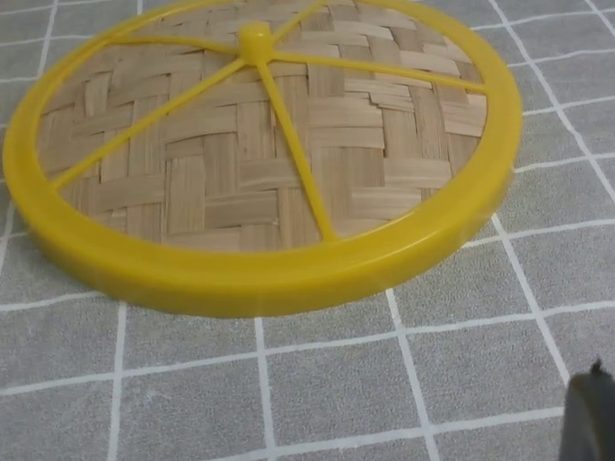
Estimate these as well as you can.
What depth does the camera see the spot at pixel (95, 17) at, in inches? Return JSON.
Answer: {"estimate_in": 18.6}
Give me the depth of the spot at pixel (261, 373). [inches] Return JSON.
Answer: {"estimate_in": 11.0}
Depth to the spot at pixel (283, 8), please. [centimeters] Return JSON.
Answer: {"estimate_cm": 41.3}
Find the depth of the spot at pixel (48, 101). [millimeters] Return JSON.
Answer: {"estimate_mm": 374}
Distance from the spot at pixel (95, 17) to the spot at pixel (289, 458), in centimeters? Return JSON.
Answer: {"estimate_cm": 31.6}
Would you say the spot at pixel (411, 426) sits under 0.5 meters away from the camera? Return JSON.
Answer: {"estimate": true}
